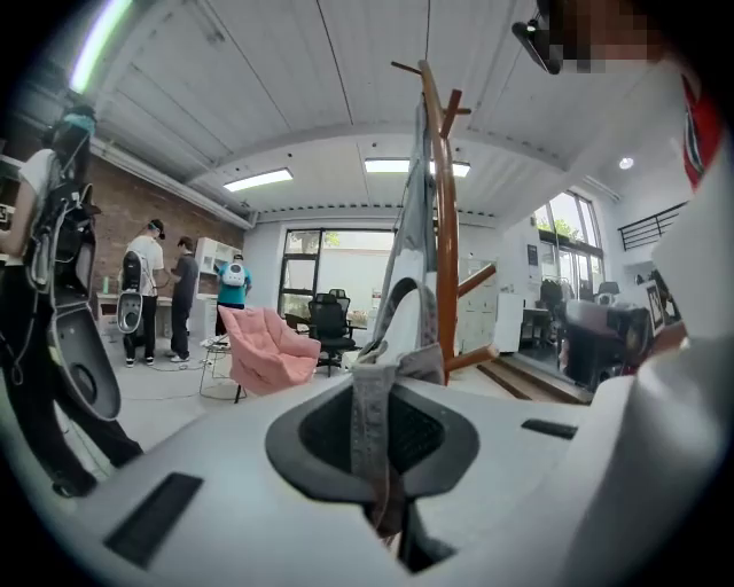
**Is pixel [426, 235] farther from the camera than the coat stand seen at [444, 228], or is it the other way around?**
I'd go with pixel [426, 235].

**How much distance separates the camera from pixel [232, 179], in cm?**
Approximately 206.3 cm.

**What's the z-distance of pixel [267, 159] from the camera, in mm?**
That's 1800 mm.

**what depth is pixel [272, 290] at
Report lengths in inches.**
I'd estimate 129.6 in.

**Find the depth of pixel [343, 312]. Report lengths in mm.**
Roughly 2605 mm.

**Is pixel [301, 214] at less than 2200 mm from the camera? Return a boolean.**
false

